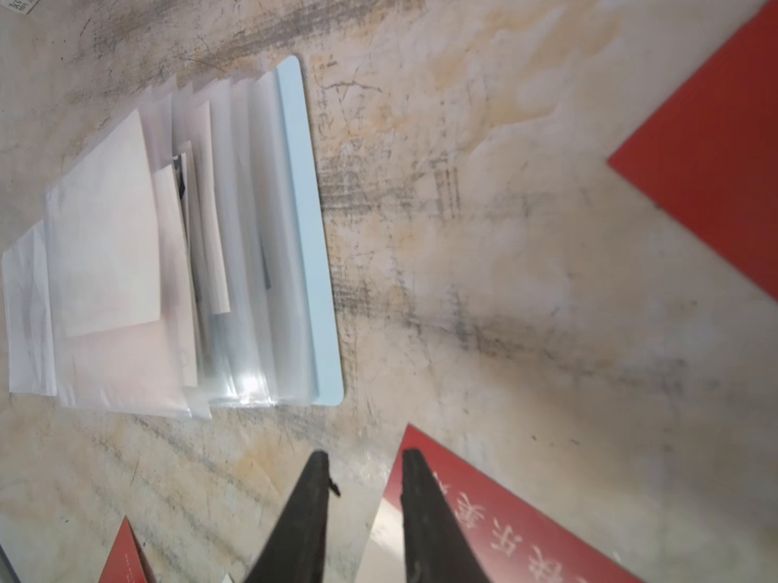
| gripper lateral delta to the red card at (758, 153) | 93 millimeters to the right |
| measured depth of the red card at (758, 153) | 84 millimeters |
| Cam-frame TCP up/down to face the red card at (758, 153) | Up |
